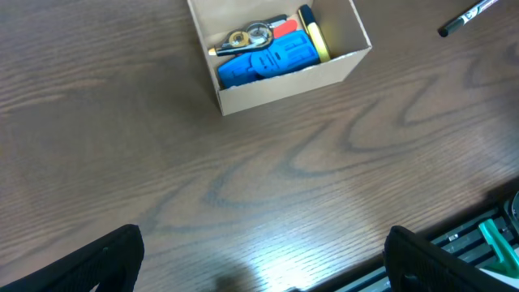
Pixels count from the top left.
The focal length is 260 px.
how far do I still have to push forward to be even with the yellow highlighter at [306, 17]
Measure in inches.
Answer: roughly 14.7 in
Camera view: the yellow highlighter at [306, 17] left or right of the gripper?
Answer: right
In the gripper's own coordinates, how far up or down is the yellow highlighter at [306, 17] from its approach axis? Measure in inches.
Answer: up: 2.9 in
